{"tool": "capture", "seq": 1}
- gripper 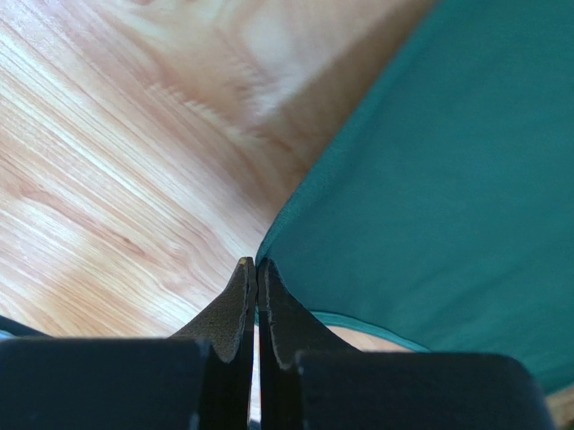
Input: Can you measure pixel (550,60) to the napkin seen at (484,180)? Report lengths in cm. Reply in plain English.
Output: About 5.9 cm, straight-line.
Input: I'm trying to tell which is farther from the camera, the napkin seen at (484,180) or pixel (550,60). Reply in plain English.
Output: I think the napkin seen at (484,180).
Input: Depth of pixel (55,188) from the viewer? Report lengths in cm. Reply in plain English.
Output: 14.8 cm from the camera.
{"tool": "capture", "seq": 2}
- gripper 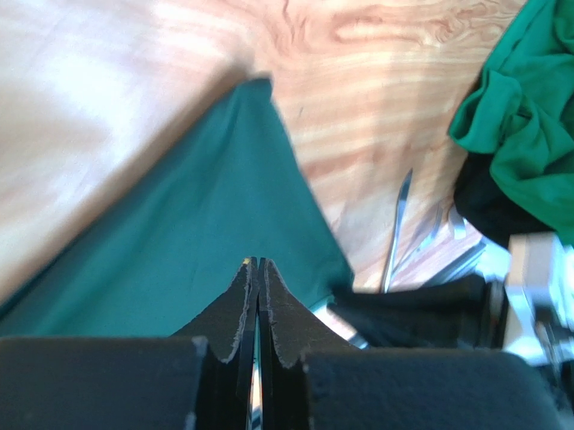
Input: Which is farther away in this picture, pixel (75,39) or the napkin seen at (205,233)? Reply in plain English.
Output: The napkin seen at (205,233) is farther.
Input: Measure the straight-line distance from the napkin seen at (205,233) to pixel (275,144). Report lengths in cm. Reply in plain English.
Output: Straight line: 6.8 cm.
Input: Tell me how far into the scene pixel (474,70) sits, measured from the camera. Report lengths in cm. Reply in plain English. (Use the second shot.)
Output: About 39.4 cm.
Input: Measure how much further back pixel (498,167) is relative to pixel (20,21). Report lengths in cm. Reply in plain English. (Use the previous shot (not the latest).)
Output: Close to 8.5 cm.
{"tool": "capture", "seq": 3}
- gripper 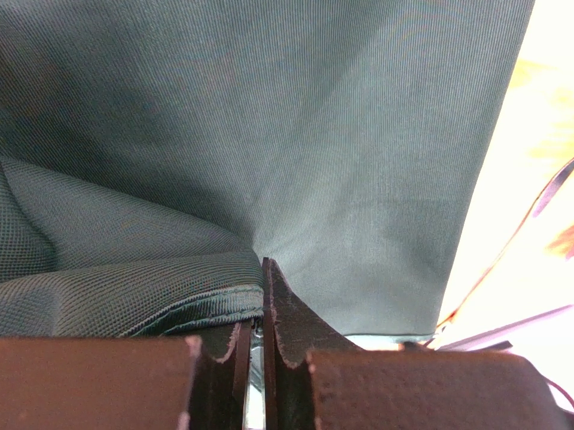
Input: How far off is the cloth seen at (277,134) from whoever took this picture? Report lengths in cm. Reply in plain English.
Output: 13.2 cm from the camera.
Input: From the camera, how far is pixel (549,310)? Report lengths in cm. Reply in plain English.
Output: The depth is 52.9 cm.
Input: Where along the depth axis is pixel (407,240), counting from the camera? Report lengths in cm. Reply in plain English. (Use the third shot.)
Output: Approximately 21.3 cm.
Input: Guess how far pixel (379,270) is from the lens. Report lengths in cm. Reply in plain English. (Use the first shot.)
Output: That's 23.0 cm.
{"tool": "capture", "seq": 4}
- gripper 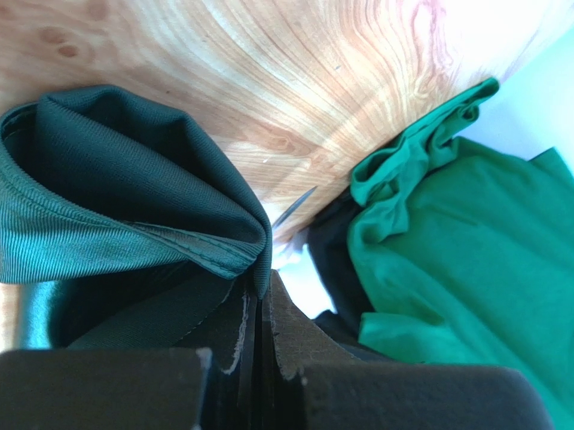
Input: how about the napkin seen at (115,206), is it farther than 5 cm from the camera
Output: Yes
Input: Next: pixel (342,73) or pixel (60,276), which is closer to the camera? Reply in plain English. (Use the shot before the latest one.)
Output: It looks like pixel (60,276) is nearer.
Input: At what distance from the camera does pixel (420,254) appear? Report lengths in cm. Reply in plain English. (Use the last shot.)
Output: Maybe 51.4 cm.
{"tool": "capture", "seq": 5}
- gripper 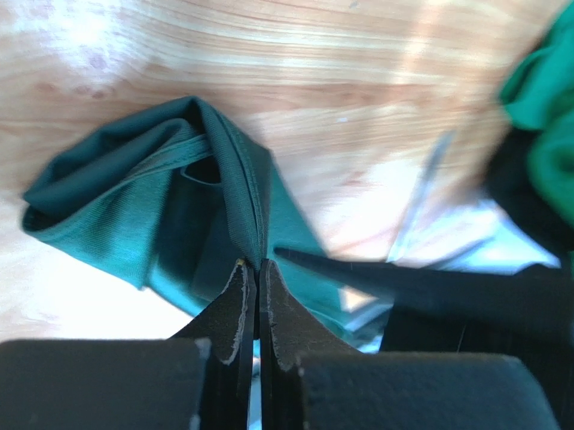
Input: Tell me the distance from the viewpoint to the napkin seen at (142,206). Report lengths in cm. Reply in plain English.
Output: About 16.4 cm from the camera.
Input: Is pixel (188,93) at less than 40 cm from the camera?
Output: Yes
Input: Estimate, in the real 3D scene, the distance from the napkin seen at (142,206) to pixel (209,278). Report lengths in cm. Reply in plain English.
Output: Straight line: 5.5 cm.
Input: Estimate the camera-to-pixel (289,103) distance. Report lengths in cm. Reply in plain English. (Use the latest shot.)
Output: I'd say 19.8 cm.
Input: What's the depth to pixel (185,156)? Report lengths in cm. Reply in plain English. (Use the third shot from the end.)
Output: 12.0 cm, roughly.
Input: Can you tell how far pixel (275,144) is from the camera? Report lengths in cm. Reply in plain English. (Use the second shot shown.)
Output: About 23.4 cm from the camera.
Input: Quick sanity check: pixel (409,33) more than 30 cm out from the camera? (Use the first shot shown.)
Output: No
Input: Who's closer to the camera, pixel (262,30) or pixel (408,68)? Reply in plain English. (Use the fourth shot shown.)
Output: Pixel (262,30) is closer to the camera.
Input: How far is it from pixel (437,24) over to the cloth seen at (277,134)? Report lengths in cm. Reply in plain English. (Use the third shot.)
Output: About 6.4 cm, straight-line.
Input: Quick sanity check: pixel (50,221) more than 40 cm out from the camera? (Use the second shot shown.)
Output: No
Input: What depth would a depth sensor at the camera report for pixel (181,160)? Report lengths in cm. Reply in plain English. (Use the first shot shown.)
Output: The camera is 15.3 cm from pixel (181,160).
